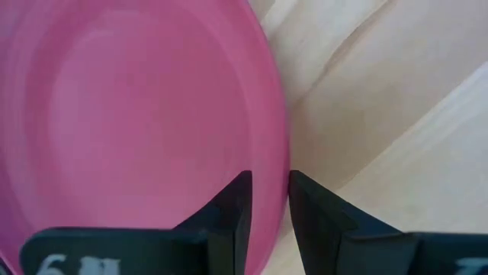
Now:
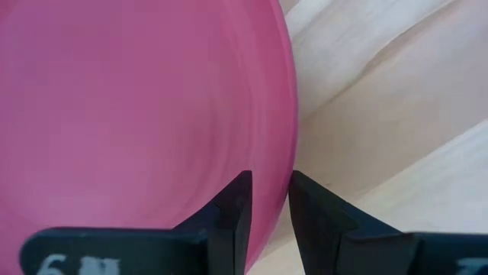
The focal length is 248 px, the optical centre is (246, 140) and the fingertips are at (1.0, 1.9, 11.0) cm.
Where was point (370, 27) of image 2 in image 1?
[325, 27]
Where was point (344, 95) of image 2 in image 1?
[313, 91]
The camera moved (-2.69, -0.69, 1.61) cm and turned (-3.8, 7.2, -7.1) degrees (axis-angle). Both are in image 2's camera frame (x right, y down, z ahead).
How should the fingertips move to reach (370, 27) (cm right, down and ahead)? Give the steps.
Same point in image 1: (325, 27)
Lens distortion: small
With the camera's turn undone = (325, 27) rotated by (3.8, -7.2, 7.1) degrees = (308, 20)
Disparity in x = 308 − 370 = -62 px
Pixels from centre = 308 − 246 = 62 px
Depth = (focal length × move right − pixels from centre × move ahead) ÷ disparity = (248 × (-2.69) − 62 × 1.61) ÷ (-62) = (-667.12 − 99.82) ÷ (-62) = -766.94 ÷ (-62) = 12.4 cm
Right of the camera = (x − centre x) × depth ÷ focal length = (370 − 246) × 12.4 ÷ 248 = 6.2 cm
Down from the camera = (y − centre y) × depth ÷ focal length = (27 − 140) × 12.4 ÷ 248 = -5.7 cm
Offset = (right, down, depth) − fingertips = (6.2, -5.7, 12.4) − (1.0, 1.9, 11.0) = (5.2, -7.6, 1.4) cm
Between the fingers? no
